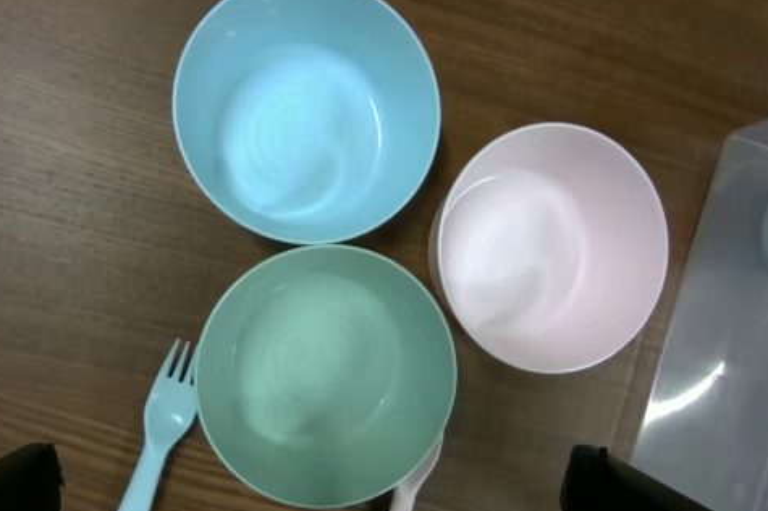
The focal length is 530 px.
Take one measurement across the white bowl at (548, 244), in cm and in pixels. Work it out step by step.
Physical size ~ 11.8 cm
Opposite edges: (468, 332), (637, 163)
Size in the image = sqrt((637 - 468)**2 + (332 - 163)**2) = 239 px
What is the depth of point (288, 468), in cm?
25.8
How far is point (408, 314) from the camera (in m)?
0.26
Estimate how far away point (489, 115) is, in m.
0.29
